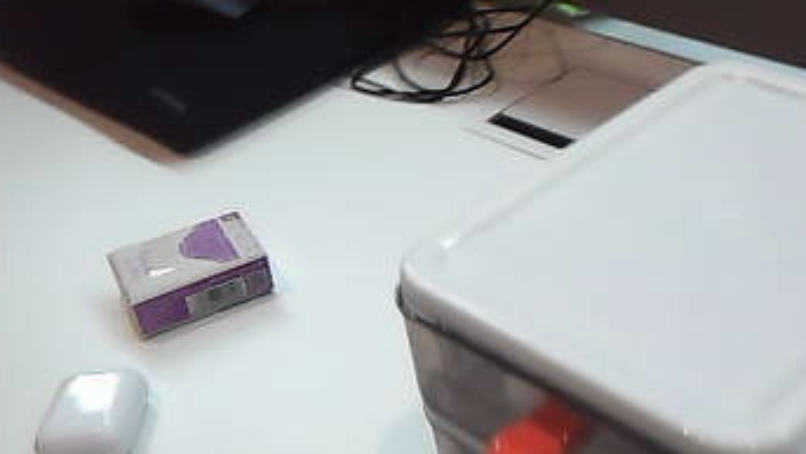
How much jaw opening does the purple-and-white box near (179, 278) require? 7.5 centimeters
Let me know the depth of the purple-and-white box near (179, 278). 55.8 centimeters
